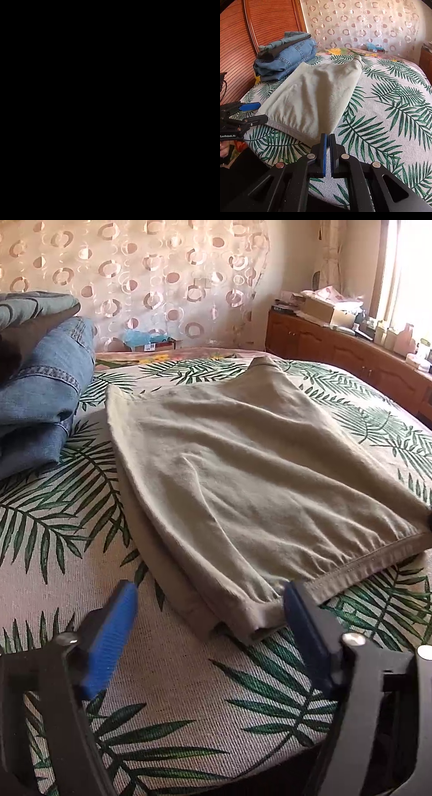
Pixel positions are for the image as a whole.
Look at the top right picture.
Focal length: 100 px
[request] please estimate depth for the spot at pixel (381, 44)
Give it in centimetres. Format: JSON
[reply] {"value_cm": 149.8}
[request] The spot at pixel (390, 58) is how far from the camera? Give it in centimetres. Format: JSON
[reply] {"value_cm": 98.3}
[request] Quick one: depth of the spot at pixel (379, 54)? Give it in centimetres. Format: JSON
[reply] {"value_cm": 109.1}
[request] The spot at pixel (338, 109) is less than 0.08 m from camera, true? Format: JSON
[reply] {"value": false}
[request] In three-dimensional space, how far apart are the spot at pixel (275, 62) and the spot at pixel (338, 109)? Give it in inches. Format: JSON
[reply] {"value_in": 11.1}
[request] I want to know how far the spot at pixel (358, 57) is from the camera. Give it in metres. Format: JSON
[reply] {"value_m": 0.270}
